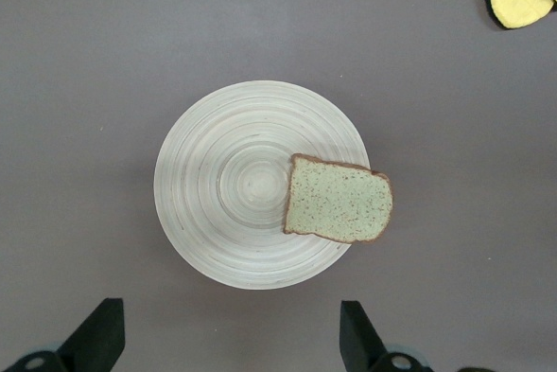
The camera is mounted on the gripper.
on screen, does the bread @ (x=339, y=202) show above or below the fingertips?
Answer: Above
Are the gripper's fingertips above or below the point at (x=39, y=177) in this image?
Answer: Below
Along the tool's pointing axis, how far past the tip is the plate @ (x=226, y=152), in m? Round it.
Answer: 0.36m
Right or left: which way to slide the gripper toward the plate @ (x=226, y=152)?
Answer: Left
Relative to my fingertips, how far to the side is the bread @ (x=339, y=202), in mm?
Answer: Right: 123mm
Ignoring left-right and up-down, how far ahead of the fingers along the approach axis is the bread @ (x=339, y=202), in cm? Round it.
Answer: 34cm
